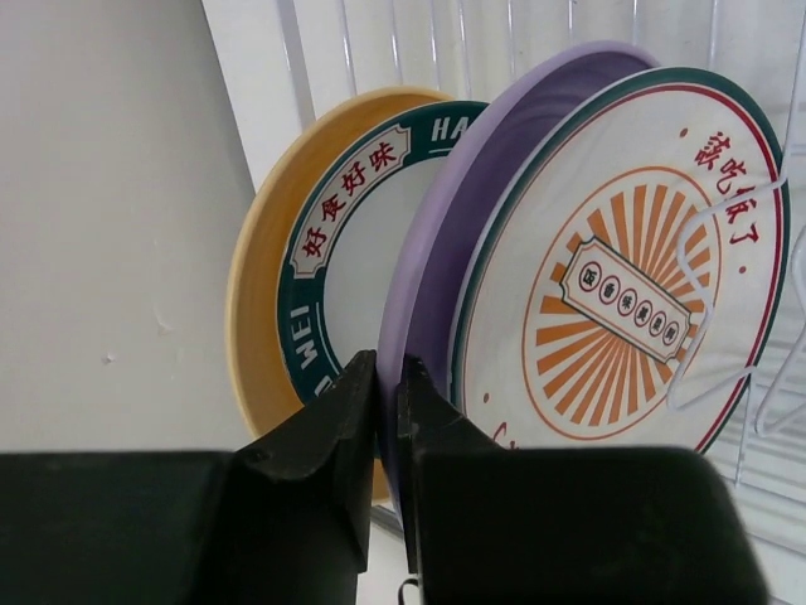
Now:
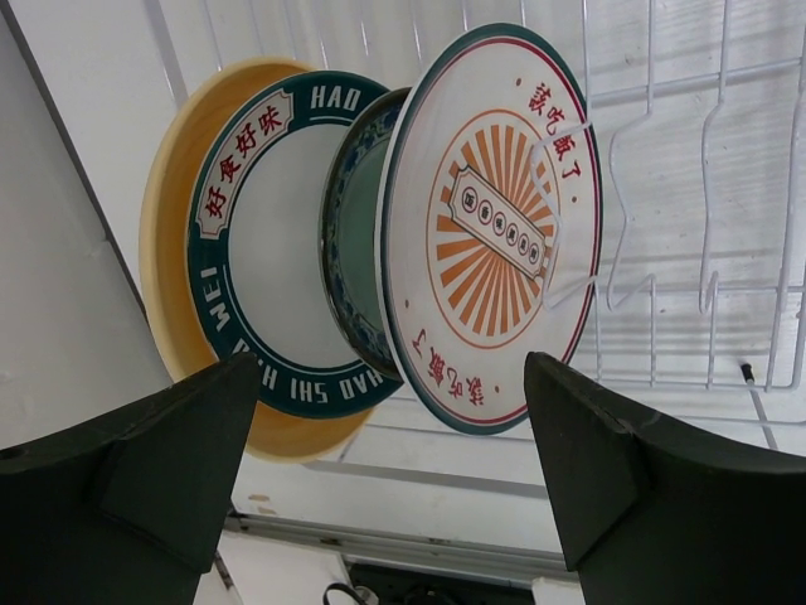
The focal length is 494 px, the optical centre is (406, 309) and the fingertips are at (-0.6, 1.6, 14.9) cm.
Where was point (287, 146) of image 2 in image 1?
[400, 181]
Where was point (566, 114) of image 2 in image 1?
[749, 167]
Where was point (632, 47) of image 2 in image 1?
out of view
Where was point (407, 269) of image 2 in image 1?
[492, 358]
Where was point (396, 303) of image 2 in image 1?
[469, 400]
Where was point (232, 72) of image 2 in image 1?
[347, 108]
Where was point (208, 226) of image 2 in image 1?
[304, 266]
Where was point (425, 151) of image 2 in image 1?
[536, 225]
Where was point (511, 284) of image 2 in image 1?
[633, 369]
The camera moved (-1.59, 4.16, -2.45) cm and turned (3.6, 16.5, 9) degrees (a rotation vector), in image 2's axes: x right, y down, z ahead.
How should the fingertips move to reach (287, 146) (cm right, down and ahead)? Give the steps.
Match in image 1: (400, 181)
Lens distortion: small
Corrected for the turn = (400, 181) rotated by (-3.6, -16.5, -9) degrees = (236, 222)
Disparity in y = 222 - 146 = 76 px
Pixels from centre = 222 - 309 = -87 px
Depth = (focal length * move down - pixels from centre * move ahead) / disparity = (494 * 4.16 - (-87) * (-2.45)) / 76 = (2055.04 - 213.15) / 76 = 1841.89 / 76 = 24.2 cm
Right of the camera = (x - centre x) * depth / focal length = (287 - 406) * 24.2 / 494 = -5.8 cm
Down from the camera = (y - centre y) * depth / focal length = (146 - 309) * 24.2 / 494 = -8.0 cm
From the fingertips = (right, down, depth) - fingertips = (-5.8, -8.0, 24.2) - (-0.6, 1.6, 14.9) = (-5.2, -9.6, 9.3) cm
If I closed now, would that point be between the fingertips? no
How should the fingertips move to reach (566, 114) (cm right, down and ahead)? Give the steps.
Match in image 1: (749, 167)
Lens distortion: small
Corrected for the turn = (749, 167) rotated by (-3.6, -16.5, -9) degrees = (547, 182)
Disparity in y = 182 - 114 = 68 px
Pixels from centre = 182 - 309 = -127 px
Depth = (focal length * move down - pixels from centre * move ahead) / disparity = (494 * 4.16 - (-127) * (-2.45)) / 68 = (2055.04 - 311.15) / 68 = 1743.89 / 68 = 25.6 cm
Right of the camera = (x - centre x) * depth / focal length = (566 - 406) * 25.6 / 494 = 8.3 cm
Down from the camera = (y - centre y) * depth / focal length = (114 - 309) * 25.6 / 494 = -10.1 cm
From the fingertips = (right, down, depth) - fingertips = (8.3, -10.1, 25.6) - (-0.6, 1.6, 14.9) = (8.9, -11.7, 10.7) cm
If I closed now, would that point be between the fingertips? no
